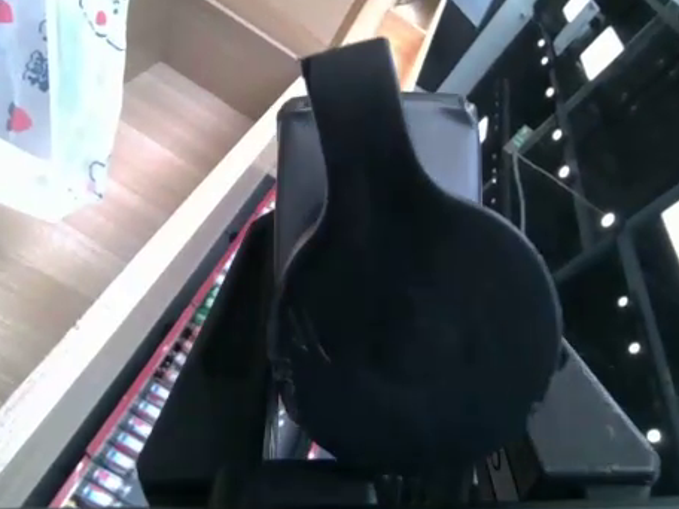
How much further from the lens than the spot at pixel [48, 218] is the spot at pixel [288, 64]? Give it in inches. Behind the spot at pixel [48, 218], at a greater camera distance, sits the spot at pixel [288, 64], by 12.1 in.
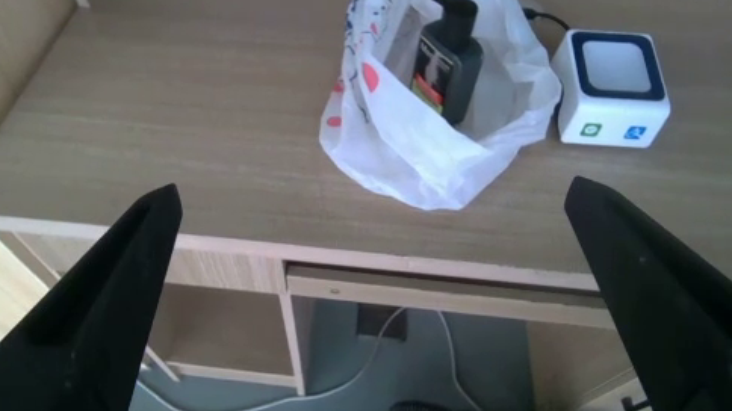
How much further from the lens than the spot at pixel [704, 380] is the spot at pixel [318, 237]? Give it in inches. Behind the spot at pixel [704, 380], at a greater camera distance, sits the spot at pixel [318, 237], by 14.4 in.
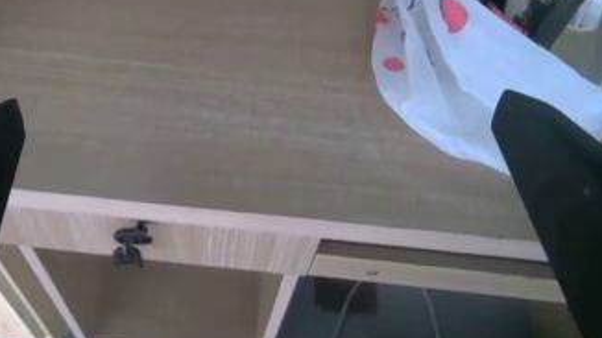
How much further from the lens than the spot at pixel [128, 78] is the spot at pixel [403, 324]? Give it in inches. Behind the spot at pixel [128, 78], at a greater camera distance, sits the spot at pixel [403, 324], by 26.3 in.
